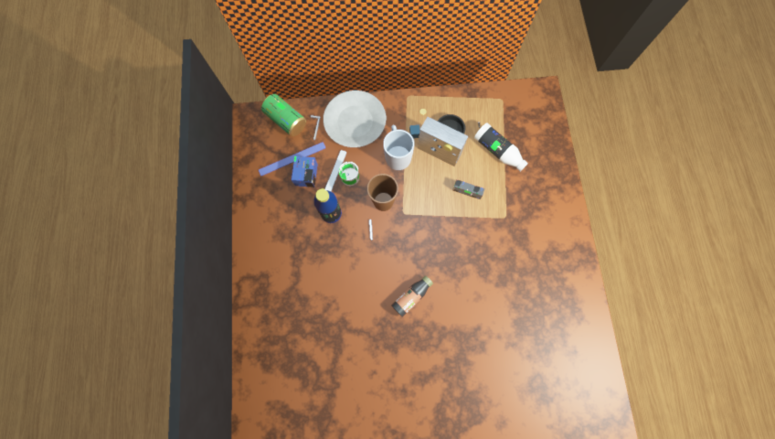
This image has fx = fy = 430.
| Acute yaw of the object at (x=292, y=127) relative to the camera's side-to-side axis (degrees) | 42 |
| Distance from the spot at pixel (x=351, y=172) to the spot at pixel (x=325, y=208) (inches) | 8 |
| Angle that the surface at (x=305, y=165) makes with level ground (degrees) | 0 |
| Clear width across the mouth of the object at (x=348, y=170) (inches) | 2 |
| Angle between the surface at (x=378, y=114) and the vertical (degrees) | 64 |
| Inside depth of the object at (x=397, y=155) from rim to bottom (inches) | 4 |
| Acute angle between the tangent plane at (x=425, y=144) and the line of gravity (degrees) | 0 |
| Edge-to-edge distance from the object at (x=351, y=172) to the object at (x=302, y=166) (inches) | 3 |
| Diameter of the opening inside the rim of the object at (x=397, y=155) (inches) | 3 |
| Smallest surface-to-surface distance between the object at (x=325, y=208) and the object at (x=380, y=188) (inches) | 3 |
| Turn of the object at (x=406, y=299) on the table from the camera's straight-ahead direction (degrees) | 48 |
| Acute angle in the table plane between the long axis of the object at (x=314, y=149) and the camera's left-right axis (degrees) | 25 |
